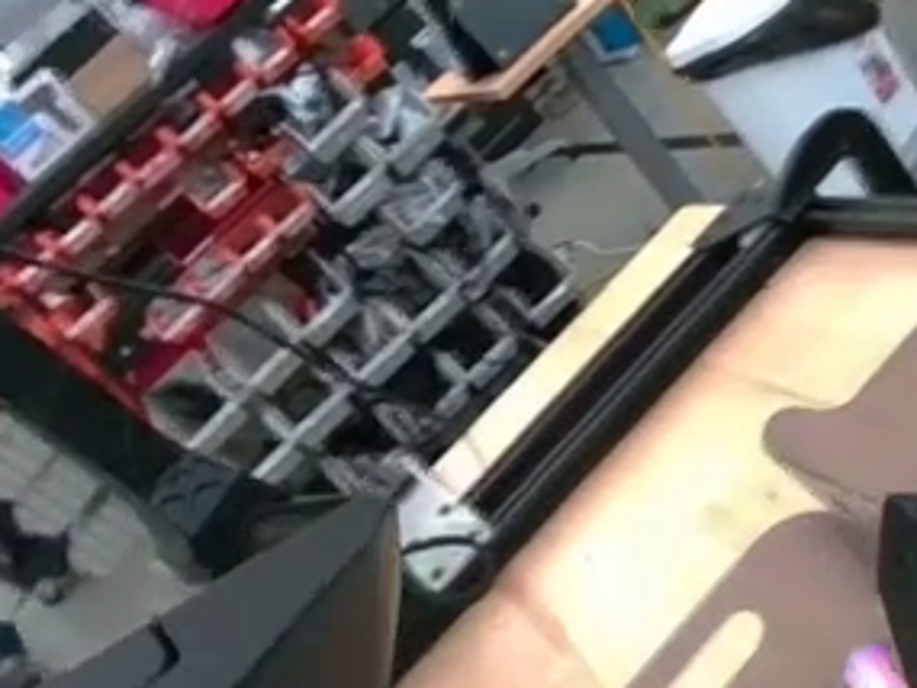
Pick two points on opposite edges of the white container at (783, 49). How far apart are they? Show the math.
Actual span ≈ 37.7 cm
Opposite edges: (729, 117), (889, 41)
Span in pixels = √((889 − 729)² + (117 − 41)²) = 177 px
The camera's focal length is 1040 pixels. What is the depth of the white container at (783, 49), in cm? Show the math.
Depth = focal length × actual span ÷ span in pixels = 1040 × 37.7 ÷ 177 = 221.5 cm
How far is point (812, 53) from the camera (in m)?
2.081
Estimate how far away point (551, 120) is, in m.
4.488
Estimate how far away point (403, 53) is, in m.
2.451
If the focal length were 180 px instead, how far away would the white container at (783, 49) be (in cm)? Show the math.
Depth = focal length × actual span ÷ span in pixels = 180 × 37.7 ÷ 177 = 38.3 cm
